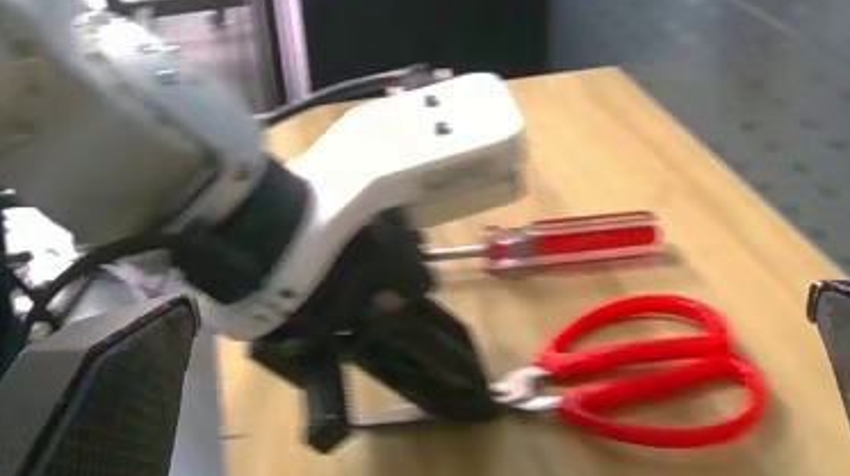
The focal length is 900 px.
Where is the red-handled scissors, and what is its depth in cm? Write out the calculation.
Location: (700, 358)
Edges: (511, 371), (759, 371)
Size in pixels = 759 - 511 = 248 px
Real size ~ 9.4 cm
Depth = focal length * real size / size in pixels = 900 * 9.4 / 248 = 34.1 cm
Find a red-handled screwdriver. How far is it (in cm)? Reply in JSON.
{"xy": [609, 238], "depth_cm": 41.7}
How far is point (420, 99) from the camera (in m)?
0.28
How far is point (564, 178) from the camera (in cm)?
48.8
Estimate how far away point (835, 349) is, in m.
0.10
